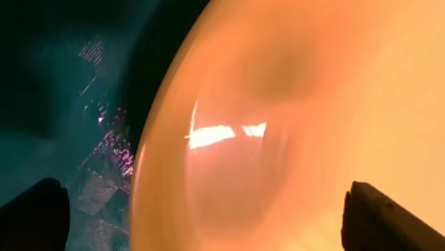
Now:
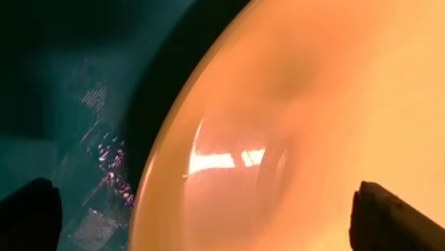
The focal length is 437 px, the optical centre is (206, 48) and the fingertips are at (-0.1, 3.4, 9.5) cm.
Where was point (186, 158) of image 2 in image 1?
[185, 130]
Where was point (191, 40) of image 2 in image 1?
out of view
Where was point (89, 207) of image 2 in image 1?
[87, 167]
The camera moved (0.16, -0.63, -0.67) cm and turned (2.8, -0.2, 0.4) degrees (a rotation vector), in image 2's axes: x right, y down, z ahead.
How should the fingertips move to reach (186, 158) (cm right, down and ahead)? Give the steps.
Same point in image 1: (185, 130)
Lens distortion: small
Corrected for the turn = (185, 130) rotated by (-2.8, 0.2, -0.4) degrees = (187, 152)
Shift in y = 152 − 158 = -6 px, too small to triangulate
Estimated depth ≈ 11.3 cm
Right of the camera = (x − centre x) × depth ÷ focal length = (186 − 206) × 11.3 ÷ 437 = -0.5 cm
Down from the camera = (y − centre y) × depth ÷ focal length = (158 − 48) × 11.3 ÷ 437 = 2.8 cm
Offset = (right, down, depth) − fingertips = (-0.5, 2.8, 11.3) − (-0.1, 3.4, 9.5) = (-0.4, -0.6, 1.8) cm
Would the fingertips close on that exact spot? no
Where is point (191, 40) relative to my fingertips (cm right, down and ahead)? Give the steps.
Same point in image 1: out of view, so can't triangulate
Estimated depth ≈ 10.8 cm
Right of the camera = (x − centre x) × depth ÷ focal length = (191 − 206) × 10.8 ÷ 437 = -0.4 cm
Down from the camera = (y − centre y) × depth ÷ focal length = (40 − 48) × 10.8 ÷ 437 = -0.2 cm
Offset = (right, down, depth) − fingertips = (-0.4, -0.2, 10.8) − (-0.1, 3.4, 9.5) = (-0.3, -3.6, 1.3) cm
Would the fingertips close on that exact spot? no
